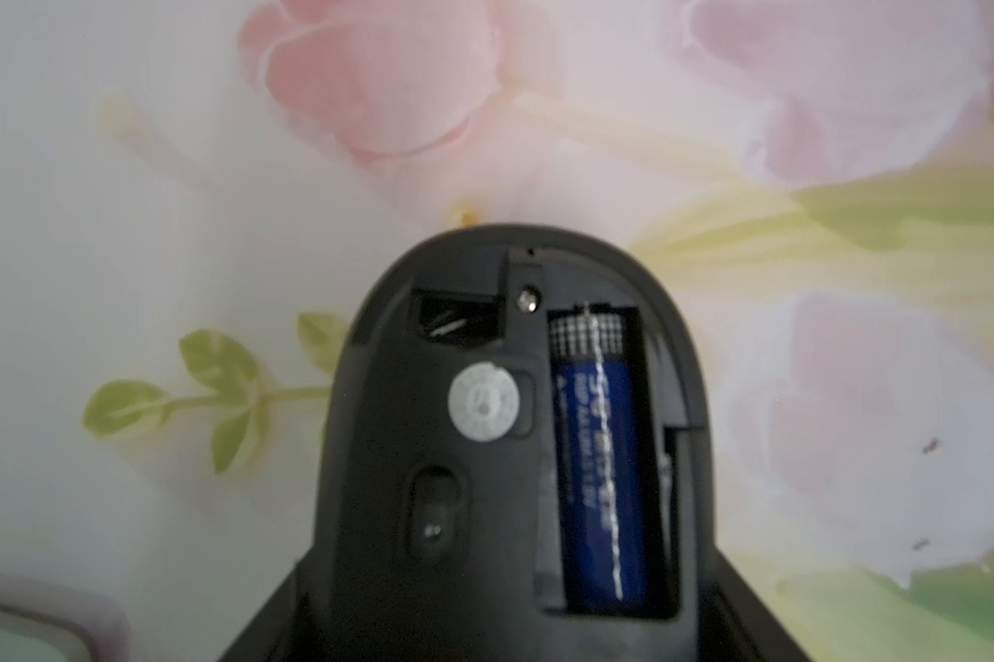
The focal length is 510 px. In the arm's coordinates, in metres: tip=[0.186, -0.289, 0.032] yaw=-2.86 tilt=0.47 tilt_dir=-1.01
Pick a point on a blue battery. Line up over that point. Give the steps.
Blue battery: at (603, 511)
Spot straight below the gripper: (510, 552)
Offset right in the image ≈ 0.017 m
Offset up in the image ≈ 0.019 m
Image right, in the arm's axes = (cos(yaw), sin(yaw)) = (cos(-2.86), sin(-2.86)) = (-0.961, -0.278)
Image up, in the arm's axes = (-sin(yaw), cos(yaw)) = (0.278, -0.961)
Move = offset right × image right + offset up × image up = 0.017 × (-0.961, -0.278) + 0.019 × (0.278, -0.961) = (-0.011, -0.023) m
Goal = tip + move = (0.186, -0.289) + (-0.011, -0.023) = (0.175, -0.312) m
Length of the move = √((-0.011)² + (-0.023)²) = 0.025 m
Lined up before the move (within 0.02 m)? 0.025 ≥ 0.02, so no
